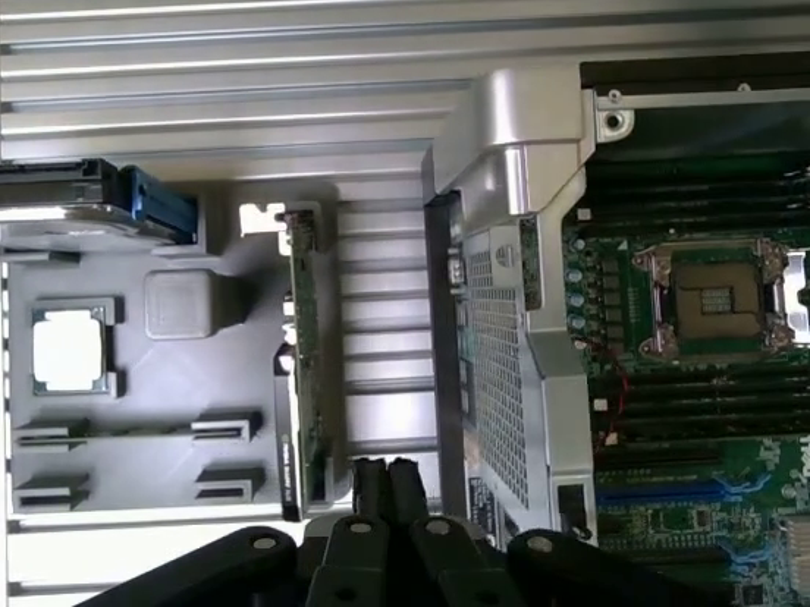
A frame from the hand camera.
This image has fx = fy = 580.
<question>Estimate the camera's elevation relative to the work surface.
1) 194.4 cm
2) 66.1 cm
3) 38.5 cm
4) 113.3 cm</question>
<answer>3</answer>
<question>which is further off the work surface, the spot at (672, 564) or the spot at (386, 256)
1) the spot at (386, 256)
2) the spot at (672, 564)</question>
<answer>2</answer>
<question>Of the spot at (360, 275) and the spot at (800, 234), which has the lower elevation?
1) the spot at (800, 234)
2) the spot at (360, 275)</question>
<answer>2</answer>
